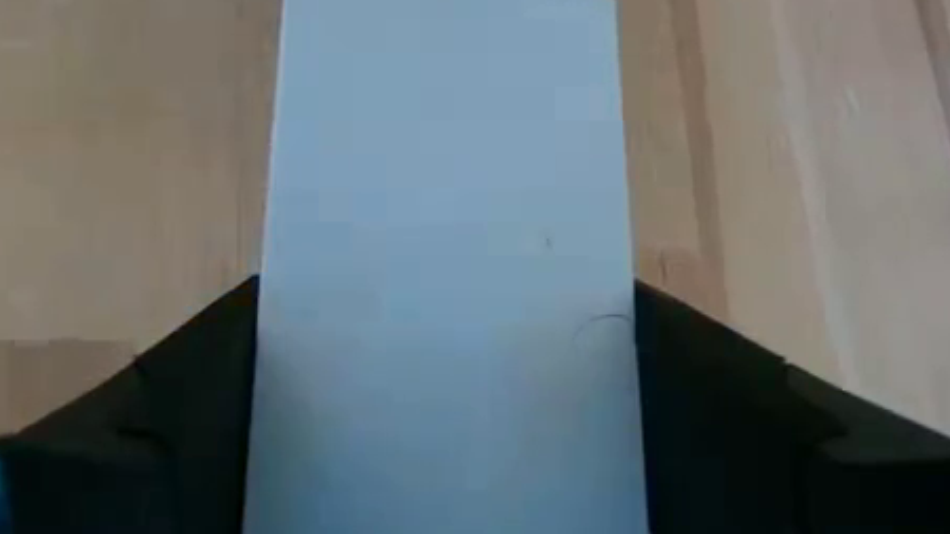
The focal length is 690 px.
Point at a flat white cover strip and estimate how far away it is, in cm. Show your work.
Pixel: (448, 218)
Edge pixels: (262, 270), (632, 270)
Apparent span = 632 - 262 = 370 px
Real span ~ 4.8 cm
Distance from the camera = focal length * real span / apparent span = 690 * 4.8 / 370 = 9.0 cm
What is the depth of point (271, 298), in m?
0.089
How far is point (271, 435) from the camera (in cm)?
8.1
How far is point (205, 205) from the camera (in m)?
0.194
